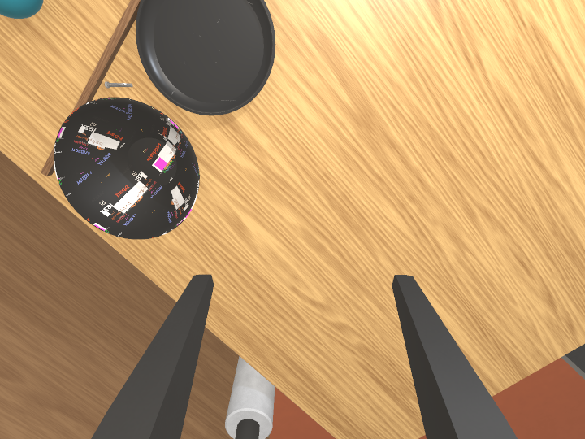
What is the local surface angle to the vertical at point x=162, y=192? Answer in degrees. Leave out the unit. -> 47
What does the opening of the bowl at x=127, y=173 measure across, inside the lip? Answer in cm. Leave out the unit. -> 17.1
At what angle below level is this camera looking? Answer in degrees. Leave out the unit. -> 71
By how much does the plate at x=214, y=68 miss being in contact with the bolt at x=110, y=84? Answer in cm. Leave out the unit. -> 3.2
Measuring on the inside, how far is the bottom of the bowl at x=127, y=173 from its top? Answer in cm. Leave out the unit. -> 7.5
